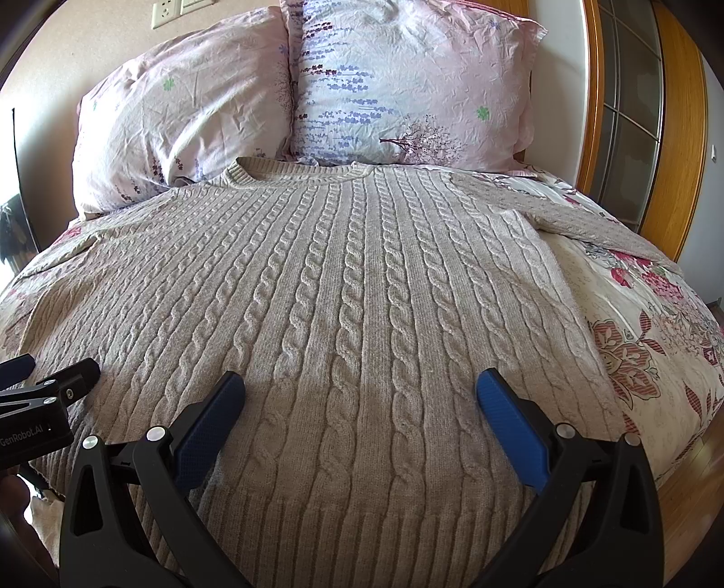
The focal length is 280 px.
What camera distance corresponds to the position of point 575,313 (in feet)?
0.433

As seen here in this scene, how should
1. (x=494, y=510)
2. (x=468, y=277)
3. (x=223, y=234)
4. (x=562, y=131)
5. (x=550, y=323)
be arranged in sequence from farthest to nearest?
(x=562, y=131) > (x=223, y=234) > (x=468, y=277) > (x=550, y=323) > (x=494, y=510)

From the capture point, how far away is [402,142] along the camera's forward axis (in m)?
0.394

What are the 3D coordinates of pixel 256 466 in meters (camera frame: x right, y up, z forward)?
(-0.038, -0.062, 0.082)

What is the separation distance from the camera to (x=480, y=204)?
0.268m

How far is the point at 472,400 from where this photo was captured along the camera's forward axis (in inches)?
4.09

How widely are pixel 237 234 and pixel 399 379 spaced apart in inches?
7.50

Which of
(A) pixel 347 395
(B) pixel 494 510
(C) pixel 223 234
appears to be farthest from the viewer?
(C) pixel 223 234

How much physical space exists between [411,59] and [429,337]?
416mm

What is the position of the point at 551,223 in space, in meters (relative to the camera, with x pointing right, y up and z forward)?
(0.196, 0.073, 0.233)

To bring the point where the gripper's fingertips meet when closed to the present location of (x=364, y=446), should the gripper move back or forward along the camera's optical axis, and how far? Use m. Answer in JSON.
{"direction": "back", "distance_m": 0.040}

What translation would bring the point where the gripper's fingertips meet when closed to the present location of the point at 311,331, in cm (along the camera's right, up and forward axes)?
(-2.5, 1.8, 0.5)

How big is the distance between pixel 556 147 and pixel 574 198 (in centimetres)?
20.1

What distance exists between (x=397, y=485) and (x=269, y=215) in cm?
25.5

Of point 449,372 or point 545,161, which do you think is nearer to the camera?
point 449,372

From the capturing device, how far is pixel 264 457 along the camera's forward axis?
0.085 metres

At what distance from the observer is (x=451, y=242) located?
0.668 feet

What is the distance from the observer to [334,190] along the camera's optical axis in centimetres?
32.0

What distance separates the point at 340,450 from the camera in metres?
0.089

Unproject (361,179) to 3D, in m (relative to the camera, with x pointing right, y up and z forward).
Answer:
(0.000, 0.154, 0.354)

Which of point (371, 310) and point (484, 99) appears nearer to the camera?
point (371, 310)

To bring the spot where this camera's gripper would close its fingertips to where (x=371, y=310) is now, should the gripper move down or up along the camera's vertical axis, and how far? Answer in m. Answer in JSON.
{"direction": "up", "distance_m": 0.028}

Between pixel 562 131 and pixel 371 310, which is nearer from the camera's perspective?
pixel 371 310

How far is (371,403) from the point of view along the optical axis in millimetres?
104

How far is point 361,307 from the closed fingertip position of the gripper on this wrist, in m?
0.035

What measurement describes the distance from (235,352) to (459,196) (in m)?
0.276

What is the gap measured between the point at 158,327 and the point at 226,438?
92mm
